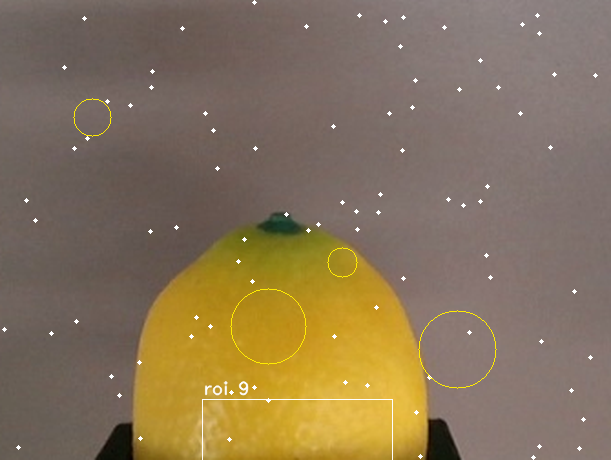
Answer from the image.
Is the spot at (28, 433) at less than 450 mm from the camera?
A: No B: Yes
B

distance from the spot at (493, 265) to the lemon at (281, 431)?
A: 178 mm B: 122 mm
A

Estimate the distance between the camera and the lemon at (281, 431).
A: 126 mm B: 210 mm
A

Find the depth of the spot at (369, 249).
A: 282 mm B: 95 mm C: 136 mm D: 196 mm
A

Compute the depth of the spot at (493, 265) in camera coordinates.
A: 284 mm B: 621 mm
A

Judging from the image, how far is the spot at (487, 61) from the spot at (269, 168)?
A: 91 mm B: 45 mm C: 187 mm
A

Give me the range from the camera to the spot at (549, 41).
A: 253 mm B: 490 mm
A

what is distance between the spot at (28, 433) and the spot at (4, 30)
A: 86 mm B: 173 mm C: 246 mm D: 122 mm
B

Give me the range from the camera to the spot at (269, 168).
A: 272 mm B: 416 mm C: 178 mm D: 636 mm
A

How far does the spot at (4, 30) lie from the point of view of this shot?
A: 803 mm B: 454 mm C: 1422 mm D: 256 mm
D

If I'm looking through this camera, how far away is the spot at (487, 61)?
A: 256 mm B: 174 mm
A

